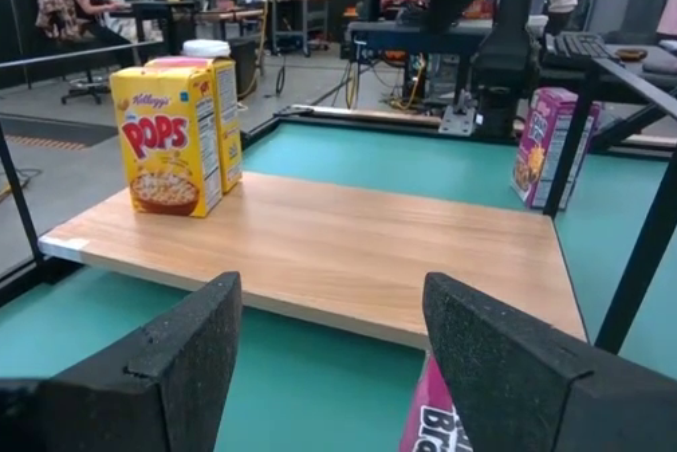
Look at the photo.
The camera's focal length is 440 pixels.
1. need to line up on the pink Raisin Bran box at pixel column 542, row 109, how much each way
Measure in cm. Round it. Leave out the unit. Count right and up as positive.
25, 0
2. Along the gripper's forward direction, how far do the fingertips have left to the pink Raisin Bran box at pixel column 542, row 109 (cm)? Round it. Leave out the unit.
37
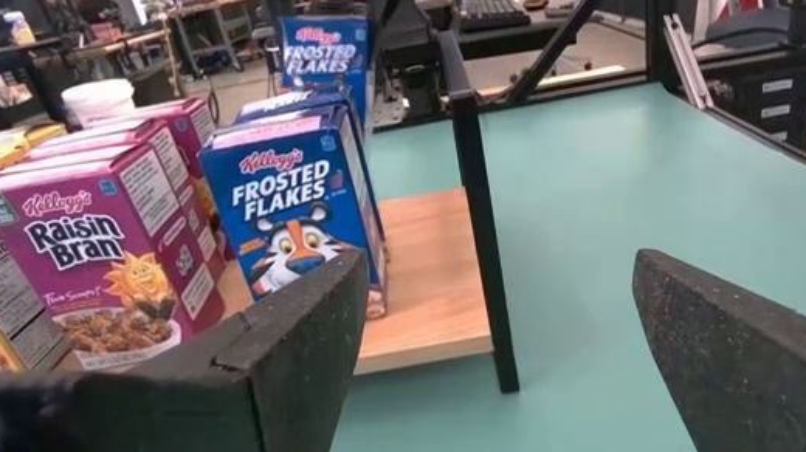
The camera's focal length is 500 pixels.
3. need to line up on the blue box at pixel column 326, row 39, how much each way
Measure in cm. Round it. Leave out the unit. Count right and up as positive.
-11, 3
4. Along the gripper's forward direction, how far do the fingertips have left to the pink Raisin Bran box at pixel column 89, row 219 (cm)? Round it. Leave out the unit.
14
